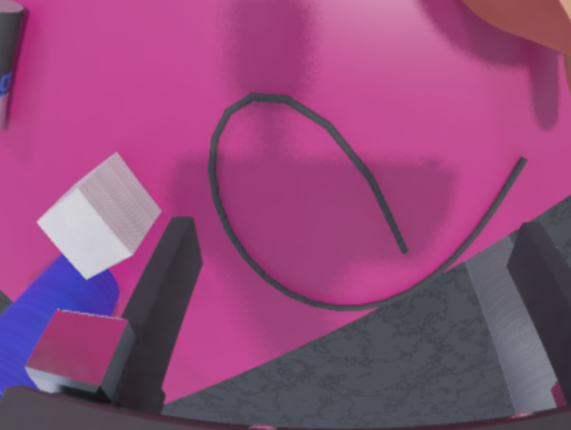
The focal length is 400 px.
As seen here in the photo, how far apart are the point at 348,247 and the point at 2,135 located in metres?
0.213

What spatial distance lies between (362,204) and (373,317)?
1.184 metres

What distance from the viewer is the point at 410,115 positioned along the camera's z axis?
0.163 m

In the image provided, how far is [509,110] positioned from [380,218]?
0.082 meters

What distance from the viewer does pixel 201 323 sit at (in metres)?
0.252

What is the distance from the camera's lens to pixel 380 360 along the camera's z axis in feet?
4.646

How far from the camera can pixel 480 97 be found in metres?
0.153

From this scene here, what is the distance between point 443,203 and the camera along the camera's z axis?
184mm

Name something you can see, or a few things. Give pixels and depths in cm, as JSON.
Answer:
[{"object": "block", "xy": [101, 218], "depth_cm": 16.5}, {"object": "cup", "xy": [26, 327], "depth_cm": 16.9}]

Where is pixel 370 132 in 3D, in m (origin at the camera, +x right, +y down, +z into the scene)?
(0.037, -0.036, 0.170)

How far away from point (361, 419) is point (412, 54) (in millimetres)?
1872

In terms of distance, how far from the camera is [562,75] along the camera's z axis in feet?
0.460

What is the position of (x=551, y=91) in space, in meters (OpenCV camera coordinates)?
(0.119, -0.056, 0.145)

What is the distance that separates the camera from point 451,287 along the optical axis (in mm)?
1184

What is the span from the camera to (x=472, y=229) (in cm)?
19.0
